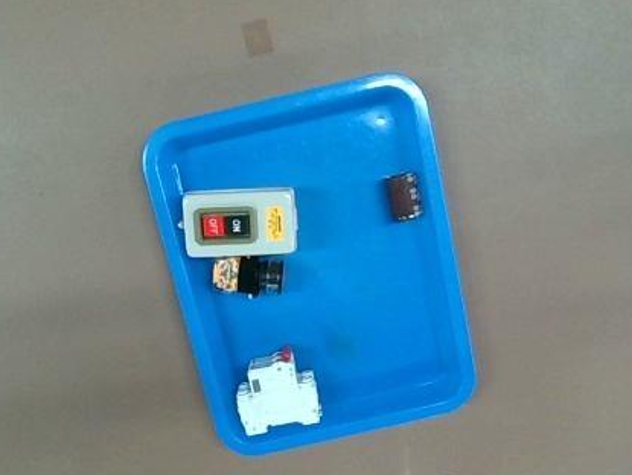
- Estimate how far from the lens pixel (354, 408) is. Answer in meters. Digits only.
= 0.596
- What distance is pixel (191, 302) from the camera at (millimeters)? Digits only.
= 561
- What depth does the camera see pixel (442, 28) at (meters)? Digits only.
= 0.570
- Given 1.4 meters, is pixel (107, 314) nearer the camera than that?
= Yes.
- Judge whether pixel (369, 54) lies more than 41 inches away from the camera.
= No.
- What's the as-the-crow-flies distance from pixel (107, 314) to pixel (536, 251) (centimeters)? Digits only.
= 43.8
